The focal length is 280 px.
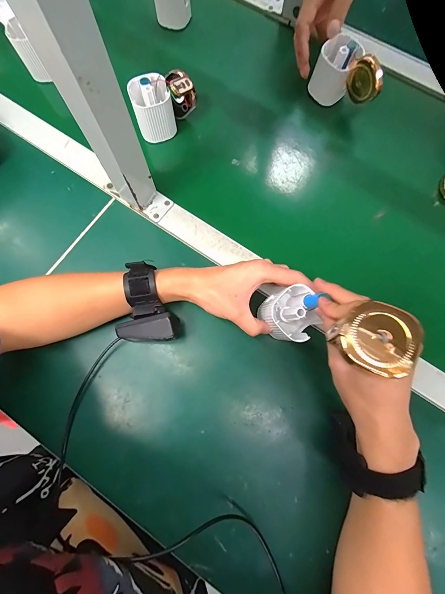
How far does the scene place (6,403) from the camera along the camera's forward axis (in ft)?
1.056

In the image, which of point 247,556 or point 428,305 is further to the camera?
point 428,305

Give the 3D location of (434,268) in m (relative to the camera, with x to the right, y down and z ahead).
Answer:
(0.341, -0.045, 0.451)

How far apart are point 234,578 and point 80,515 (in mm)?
179

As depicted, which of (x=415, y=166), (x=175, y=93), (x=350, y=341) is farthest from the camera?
(x=415, y=166)

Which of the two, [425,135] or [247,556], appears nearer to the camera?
[247,556]

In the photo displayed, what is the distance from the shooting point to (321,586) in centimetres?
29.1

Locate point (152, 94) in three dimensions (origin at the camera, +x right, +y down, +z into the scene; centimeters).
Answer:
(-9.6, -27.8, 38.5)

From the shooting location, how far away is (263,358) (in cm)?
34.8

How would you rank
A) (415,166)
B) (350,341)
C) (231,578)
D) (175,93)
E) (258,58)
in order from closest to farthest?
(350,341)
(231,578)
(175,93)
(415,166)
(258,58)

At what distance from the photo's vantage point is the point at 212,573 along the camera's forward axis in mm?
298

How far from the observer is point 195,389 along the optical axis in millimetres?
345

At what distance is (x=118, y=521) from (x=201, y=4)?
810 mm

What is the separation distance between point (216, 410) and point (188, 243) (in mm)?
219

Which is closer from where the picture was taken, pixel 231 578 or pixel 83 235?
pixel 231 578

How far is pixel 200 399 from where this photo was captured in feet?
1.120

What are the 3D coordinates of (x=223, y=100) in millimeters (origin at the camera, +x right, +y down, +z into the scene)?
(2, -316, 452)

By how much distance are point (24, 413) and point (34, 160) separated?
35.2 centimetres

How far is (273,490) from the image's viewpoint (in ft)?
1.042

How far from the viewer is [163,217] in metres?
0.397

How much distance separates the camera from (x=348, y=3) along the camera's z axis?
391 mm

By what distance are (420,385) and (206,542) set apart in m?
0.306

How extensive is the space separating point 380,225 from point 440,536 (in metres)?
0.427
